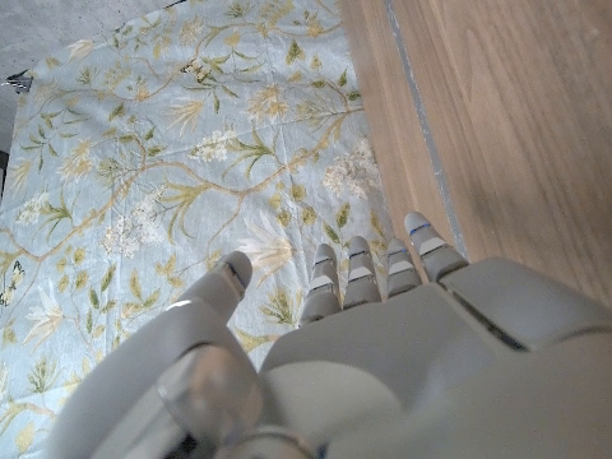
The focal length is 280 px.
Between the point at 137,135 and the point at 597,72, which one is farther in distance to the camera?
the point at 137,135

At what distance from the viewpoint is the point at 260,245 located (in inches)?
19.81

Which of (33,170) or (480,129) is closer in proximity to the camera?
(480,129)

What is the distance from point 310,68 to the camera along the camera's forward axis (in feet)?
2.087

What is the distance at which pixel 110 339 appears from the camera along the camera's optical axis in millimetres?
484

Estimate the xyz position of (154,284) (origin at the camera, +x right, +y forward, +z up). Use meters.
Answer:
(-0.259, 0.500, -0.089)

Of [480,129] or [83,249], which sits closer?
[480,129]

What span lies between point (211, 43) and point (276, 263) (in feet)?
1.789

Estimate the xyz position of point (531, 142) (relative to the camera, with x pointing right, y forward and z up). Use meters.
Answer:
(0.115, 0.141, 0.041)

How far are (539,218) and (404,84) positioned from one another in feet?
0.721

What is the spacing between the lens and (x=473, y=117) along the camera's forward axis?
0.619 feet

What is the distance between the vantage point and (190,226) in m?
0.531

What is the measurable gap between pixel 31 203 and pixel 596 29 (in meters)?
0.907

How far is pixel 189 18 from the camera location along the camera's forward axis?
746mm

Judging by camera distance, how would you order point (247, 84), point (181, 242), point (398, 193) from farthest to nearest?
1. point (247, 84)
2. point (181, 242)
3. point (398, 193)

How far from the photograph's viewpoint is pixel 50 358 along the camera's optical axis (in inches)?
20.00

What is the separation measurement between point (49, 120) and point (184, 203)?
0.484 meters

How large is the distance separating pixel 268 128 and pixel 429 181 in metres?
0.395

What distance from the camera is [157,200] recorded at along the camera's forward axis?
56.6cm

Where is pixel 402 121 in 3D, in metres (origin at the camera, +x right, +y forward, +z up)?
(0.118, 0.344, 0.121)

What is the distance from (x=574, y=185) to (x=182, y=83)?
0.760 m

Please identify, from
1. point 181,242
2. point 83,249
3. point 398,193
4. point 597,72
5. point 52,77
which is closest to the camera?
point 597,72

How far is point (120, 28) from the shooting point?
2.627 ft
